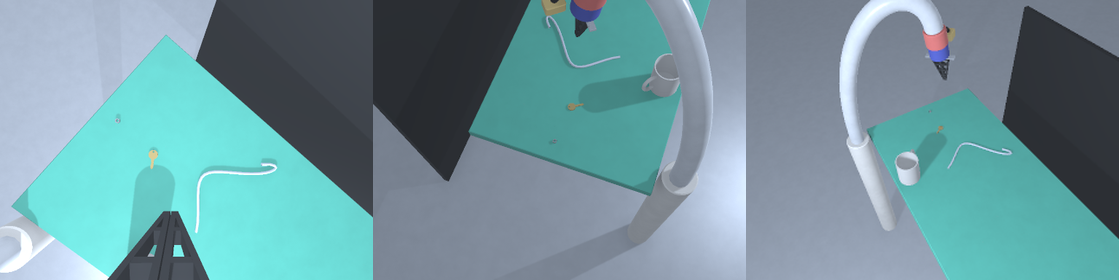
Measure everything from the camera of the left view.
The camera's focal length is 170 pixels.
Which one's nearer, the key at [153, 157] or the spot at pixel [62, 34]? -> the key at [153, 157]
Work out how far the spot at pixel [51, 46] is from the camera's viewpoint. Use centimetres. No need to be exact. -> 107 cm
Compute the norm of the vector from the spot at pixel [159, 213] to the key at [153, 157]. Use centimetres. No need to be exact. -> 13 cm
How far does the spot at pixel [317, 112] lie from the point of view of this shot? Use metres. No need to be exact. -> 0.66 m
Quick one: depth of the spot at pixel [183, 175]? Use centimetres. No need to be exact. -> 39 cm
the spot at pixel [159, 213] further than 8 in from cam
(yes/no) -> yes
